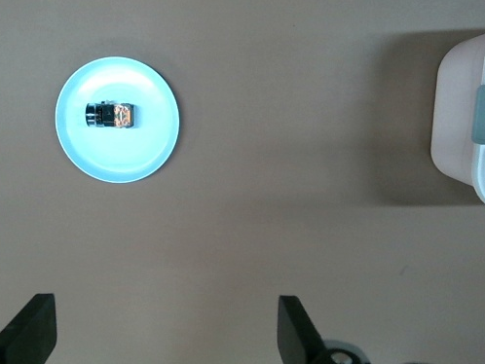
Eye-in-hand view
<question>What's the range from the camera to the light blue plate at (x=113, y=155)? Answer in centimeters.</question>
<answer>58.0</answer>
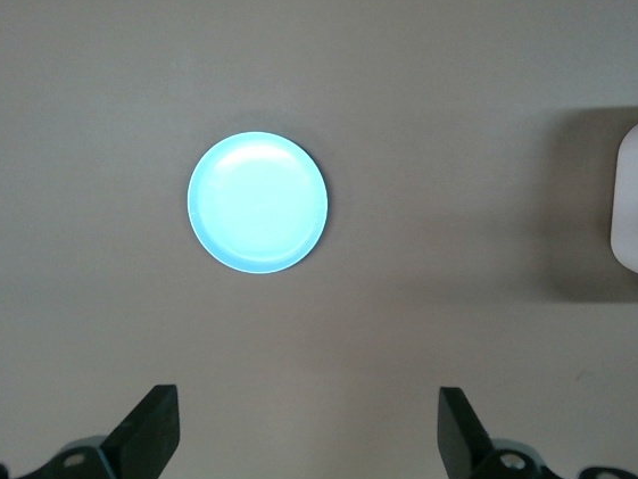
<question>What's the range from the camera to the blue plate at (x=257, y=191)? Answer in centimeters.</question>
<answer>58.4</answer>
